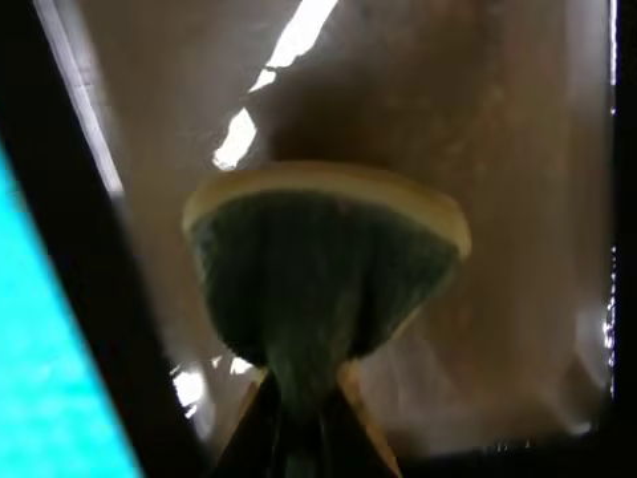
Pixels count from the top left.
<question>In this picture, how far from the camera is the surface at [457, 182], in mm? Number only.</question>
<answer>156</answer>
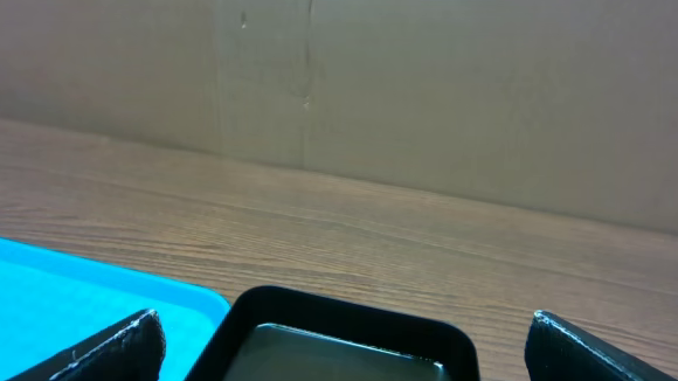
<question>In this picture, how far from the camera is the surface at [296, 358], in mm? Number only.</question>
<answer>301</answer>
